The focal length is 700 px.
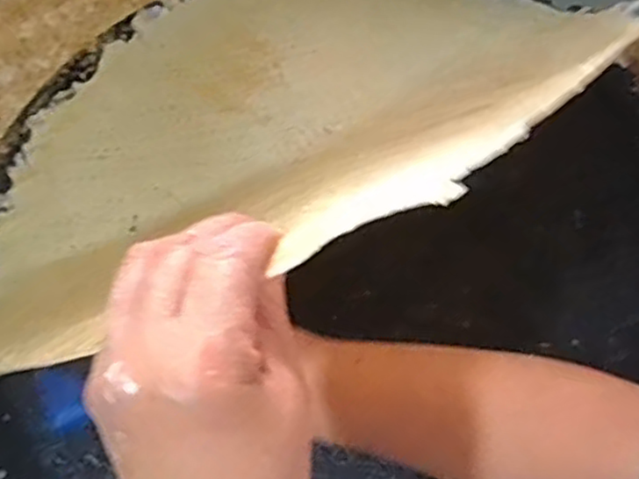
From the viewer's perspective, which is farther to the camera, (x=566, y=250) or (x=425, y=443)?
(x=566, y=250)

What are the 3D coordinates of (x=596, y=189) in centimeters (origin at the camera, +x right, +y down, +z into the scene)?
(22.4, -4.0, 54.8)

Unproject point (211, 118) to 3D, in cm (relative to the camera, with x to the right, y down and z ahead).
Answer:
(-9.5, -10.7, 62.9)

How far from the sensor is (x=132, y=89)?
2.144 feet

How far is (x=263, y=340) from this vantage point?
0.235 meters

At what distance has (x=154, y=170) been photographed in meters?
0.614

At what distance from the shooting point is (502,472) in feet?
1.179

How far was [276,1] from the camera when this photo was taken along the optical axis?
2.252ft

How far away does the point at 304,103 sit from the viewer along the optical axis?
62.3cm

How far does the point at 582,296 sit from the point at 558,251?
0.128ft

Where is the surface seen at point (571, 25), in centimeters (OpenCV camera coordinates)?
(21.3, -18.2, 57.0)

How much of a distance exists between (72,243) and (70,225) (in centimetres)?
1.7

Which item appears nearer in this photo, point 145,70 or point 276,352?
point 276,352

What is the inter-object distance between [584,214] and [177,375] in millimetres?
421

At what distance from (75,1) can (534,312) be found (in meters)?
0.619

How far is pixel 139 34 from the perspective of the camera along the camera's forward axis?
68.8 cm

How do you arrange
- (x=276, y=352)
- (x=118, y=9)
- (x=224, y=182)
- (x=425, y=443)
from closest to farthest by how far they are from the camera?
(x=276, y=352) < (x=425, y=443) < (x=224, y=182) < (x=118, y=9)

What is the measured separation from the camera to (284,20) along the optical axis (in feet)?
2.209

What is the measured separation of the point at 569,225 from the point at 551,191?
0.030 metres

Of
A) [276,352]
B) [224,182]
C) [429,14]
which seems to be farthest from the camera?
[429,14]

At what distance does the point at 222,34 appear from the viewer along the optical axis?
67.1 cm

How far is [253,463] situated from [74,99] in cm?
53.3
